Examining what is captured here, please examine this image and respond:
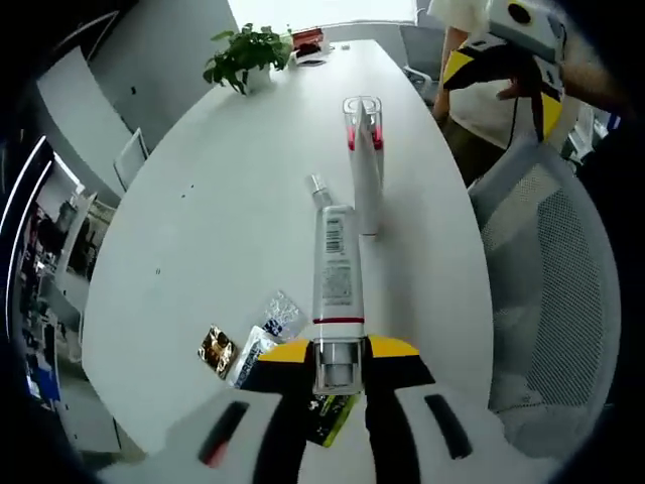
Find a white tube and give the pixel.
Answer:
(367, 187)

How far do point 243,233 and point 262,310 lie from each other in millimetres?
140

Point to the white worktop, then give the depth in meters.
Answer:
[242, 192], 0.396 meters

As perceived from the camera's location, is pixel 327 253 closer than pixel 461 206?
Yes

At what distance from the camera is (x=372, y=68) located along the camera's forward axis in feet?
2.119

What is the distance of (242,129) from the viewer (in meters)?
0.542

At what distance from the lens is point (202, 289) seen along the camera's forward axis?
31.0 cm

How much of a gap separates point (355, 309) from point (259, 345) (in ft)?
0.672

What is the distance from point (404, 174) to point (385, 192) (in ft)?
0.177

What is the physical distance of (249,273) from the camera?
0.307m

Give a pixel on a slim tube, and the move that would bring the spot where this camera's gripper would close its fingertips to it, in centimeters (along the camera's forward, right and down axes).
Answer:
(319, 192), offset (22.2, -0.9, -13.2)

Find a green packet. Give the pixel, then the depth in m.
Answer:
[328, 414], 0.195 m

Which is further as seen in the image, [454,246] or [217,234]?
[217,234]

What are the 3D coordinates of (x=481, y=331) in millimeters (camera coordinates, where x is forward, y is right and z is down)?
(203, 200, 116)

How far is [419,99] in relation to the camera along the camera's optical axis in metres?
0.462

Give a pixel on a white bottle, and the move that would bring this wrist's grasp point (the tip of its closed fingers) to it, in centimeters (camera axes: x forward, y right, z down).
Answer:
(337, 272), offset (-0.2, 0.9, -3.2)

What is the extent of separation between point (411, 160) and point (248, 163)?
34.8cm

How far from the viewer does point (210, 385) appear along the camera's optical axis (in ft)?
0.758

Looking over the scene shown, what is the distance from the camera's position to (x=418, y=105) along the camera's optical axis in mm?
447

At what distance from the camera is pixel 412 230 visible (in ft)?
0.947

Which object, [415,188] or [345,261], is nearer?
[345,261]

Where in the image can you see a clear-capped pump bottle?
[359,115]

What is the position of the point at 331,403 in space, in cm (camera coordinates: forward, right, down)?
(20.2, 0.5, 19.6)
